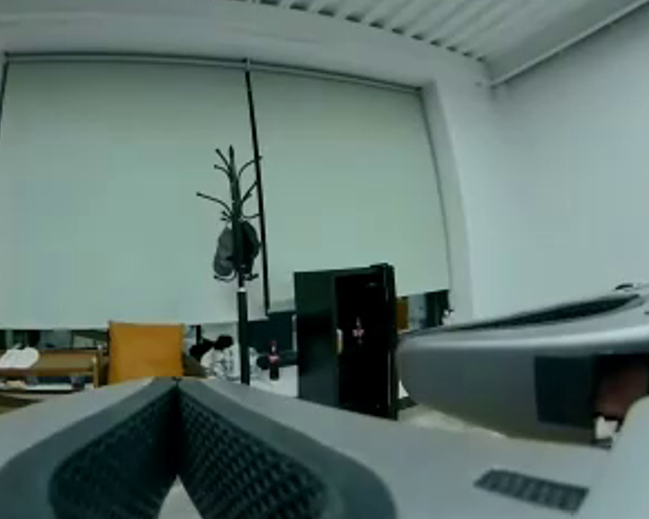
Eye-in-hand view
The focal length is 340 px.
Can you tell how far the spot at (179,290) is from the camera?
1.90 m

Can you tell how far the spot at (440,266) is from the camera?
3.10 m

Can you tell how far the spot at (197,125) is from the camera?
2.01 m

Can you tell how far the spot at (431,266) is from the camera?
3.04 m

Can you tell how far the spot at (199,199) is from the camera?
1.99 m

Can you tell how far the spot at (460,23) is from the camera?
2.71 m

